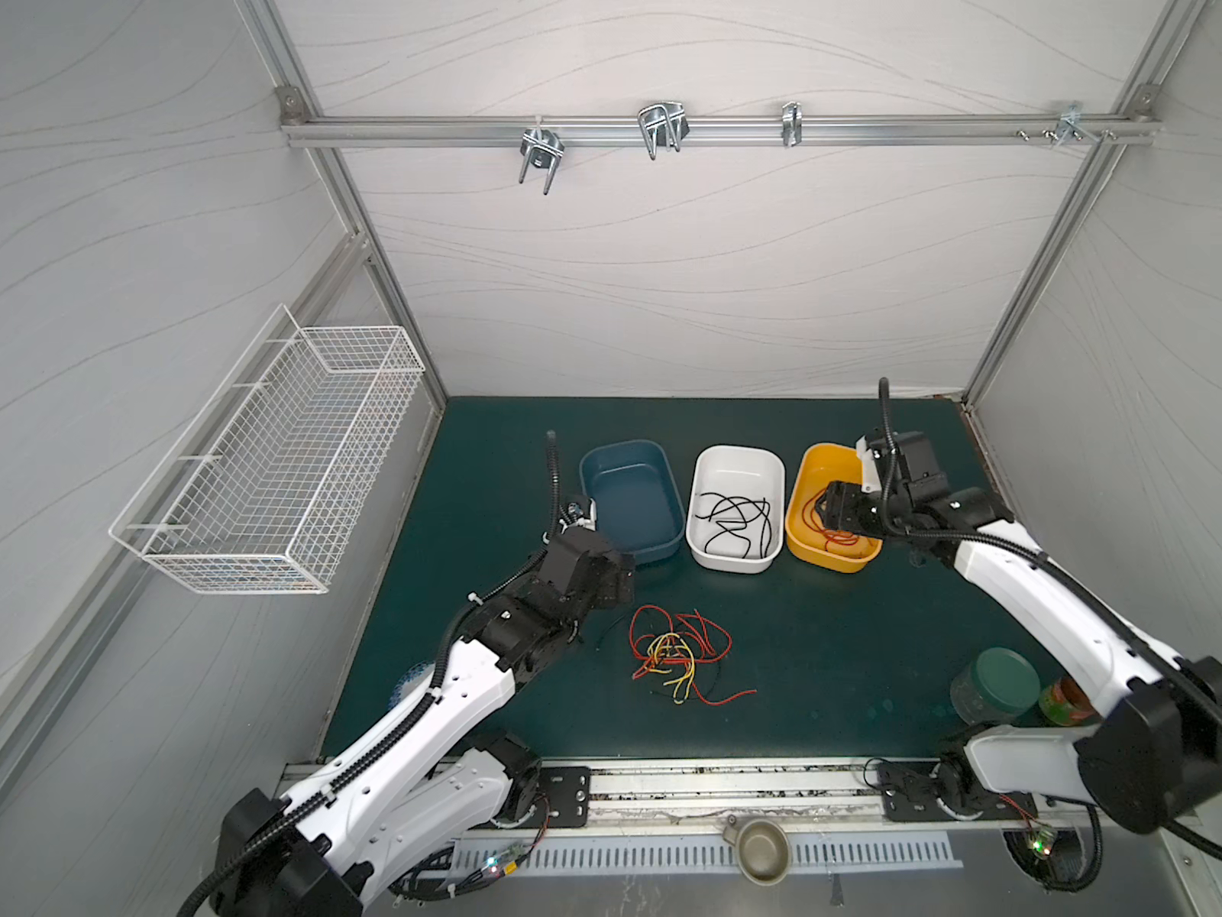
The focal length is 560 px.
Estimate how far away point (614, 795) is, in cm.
76.2
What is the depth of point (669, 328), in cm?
112.5
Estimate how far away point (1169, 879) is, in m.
0.707
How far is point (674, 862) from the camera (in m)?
0.708
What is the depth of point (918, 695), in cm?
84.2
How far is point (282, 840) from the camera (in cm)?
44.3
